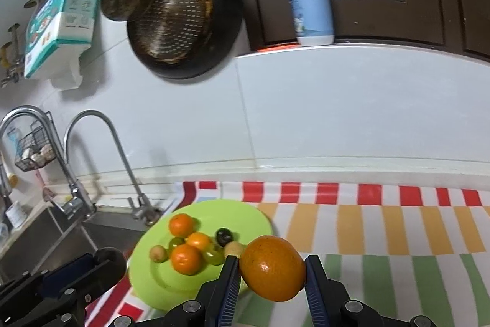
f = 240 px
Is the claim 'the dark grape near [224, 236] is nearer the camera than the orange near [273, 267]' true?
no
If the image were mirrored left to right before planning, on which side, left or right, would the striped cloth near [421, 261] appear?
left
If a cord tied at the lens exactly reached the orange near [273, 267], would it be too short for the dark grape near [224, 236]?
yes
